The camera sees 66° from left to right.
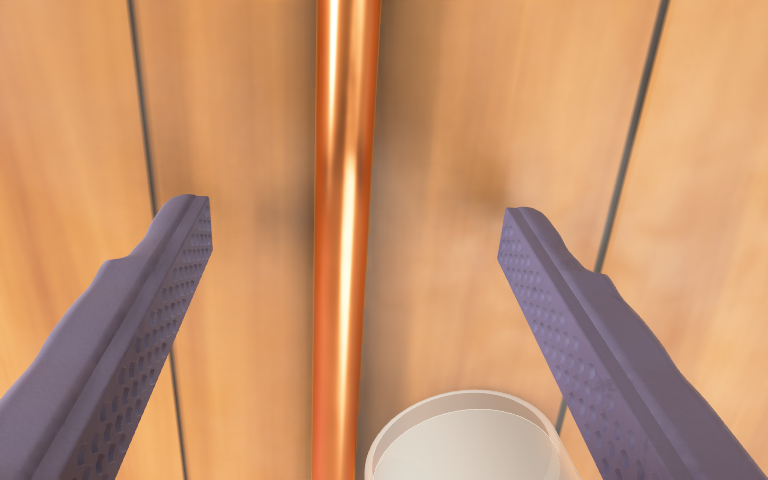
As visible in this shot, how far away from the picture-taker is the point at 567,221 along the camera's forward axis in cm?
18.8

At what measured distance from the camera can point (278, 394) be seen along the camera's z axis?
0.211m

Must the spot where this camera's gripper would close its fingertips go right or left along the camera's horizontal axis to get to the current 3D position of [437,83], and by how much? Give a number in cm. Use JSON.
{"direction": "right", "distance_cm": 2.2}

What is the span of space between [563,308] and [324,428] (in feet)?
0.351

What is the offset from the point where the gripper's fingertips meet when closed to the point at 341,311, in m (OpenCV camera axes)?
(-0.006, 0.025, 0.010)

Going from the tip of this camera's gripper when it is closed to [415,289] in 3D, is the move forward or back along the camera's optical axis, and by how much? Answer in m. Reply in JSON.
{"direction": "forward", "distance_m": 0.027}

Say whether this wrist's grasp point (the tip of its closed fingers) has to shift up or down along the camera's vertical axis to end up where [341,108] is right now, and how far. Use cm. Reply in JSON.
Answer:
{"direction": "up", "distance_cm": 3.0}

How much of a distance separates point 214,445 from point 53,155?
4.56 inches

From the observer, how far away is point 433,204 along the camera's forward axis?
182mm

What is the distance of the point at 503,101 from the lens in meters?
0.170

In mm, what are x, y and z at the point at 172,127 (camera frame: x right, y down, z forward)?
(-59, -31, 166)

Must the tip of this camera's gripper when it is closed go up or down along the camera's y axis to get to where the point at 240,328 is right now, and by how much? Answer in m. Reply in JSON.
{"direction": "down", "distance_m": 0.033}

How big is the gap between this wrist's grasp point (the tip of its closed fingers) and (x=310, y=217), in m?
0.021

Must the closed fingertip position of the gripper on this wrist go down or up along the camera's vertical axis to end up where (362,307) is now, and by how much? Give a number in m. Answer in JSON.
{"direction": "down", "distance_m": 0.024}

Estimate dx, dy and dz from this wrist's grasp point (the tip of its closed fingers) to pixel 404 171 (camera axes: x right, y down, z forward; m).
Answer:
(0.013, -0.017, 0.009)

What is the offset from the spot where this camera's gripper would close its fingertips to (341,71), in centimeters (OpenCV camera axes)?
(-0.3, -3.8, -2.0)

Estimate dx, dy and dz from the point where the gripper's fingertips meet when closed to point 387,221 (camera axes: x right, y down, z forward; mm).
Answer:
(8, -2, 16)

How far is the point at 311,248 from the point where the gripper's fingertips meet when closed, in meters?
0.025

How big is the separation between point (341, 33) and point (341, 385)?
0.107 m

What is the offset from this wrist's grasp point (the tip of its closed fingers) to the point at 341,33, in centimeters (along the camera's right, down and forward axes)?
(-0.3, -4.6, -2.4)
